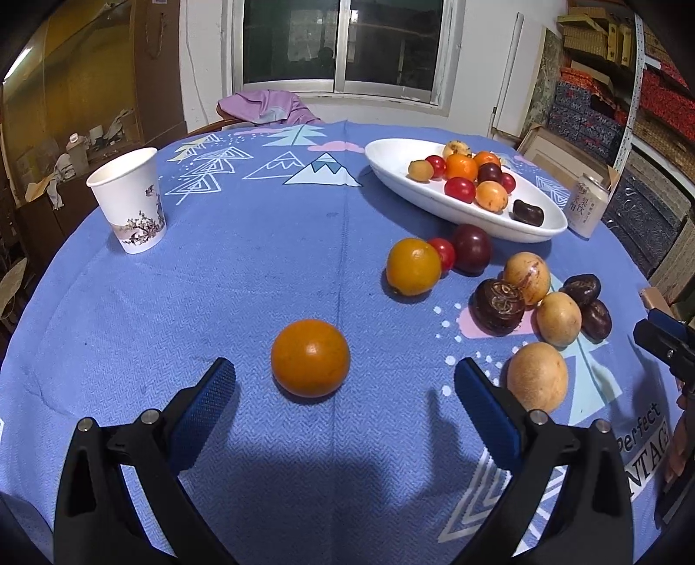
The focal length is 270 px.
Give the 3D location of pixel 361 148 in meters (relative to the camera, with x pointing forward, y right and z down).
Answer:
(0.377, 0.029, -0.215)

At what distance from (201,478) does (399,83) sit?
1.620 metres

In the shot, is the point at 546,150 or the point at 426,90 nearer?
the point at 546,150

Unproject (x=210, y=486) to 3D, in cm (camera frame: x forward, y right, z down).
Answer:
(8.8, -6.3, 9.5)

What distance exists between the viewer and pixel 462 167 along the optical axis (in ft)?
0.924

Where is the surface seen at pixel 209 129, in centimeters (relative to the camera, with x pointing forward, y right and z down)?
(83.5, -53.5, -62.8)

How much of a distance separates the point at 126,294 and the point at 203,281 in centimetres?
7.1

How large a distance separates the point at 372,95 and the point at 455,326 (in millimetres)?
1423

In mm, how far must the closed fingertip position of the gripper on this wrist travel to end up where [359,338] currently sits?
27

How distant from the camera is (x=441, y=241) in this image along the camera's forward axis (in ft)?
0.615

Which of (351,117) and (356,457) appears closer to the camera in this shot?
(356,457)

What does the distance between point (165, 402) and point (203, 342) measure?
0.045 m

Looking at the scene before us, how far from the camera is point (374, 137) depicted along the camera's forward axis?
42.9 centimetres

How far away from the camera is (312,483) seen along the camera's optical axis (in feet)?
0.319

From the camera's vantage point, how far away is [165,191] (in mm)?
280

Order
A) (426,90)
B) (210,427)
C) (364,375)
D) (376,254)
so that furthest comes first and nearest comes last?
(426,90)
(376,254)
(364,375)
(210,427)

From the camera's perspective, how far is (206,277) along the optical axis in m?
0.182

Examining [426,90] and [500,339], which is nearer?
[500,339]

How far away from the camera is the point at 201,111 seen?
3.276 ft

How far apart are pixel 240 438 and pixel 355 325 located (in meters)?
0.093

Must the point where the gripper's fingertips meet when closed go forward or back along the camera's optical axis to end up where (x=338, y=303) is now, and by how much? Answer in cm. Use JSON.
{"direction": "forward", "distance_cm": 4.2}

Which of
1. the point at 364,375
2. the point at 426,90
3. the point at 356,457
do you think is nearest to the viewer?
the point at 356,457

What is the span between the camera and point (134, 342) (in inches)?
5.31

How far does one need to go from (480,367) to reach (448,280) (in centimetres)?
7.4

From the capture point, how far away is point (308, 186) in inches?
11.23

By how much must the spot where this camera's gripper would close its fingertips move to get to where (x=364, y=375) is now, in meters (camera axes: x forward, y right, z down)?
(0.009, 0.012, 0.013)

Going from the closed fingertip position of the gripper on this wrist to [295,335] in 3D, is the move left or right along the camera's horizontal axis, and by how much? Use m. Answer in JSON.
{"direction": "left", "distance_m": 0.021}
